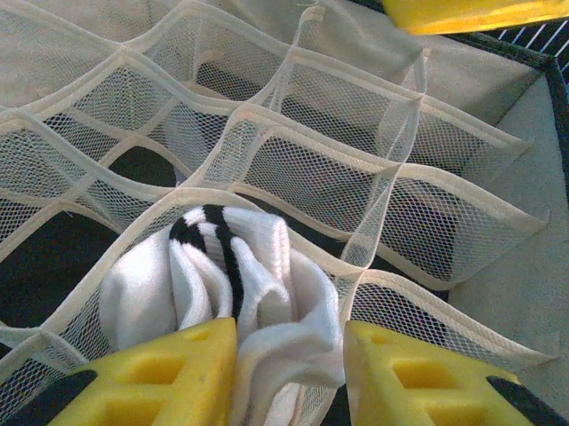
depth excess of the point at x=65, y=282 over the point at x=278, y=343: 100 millimetres
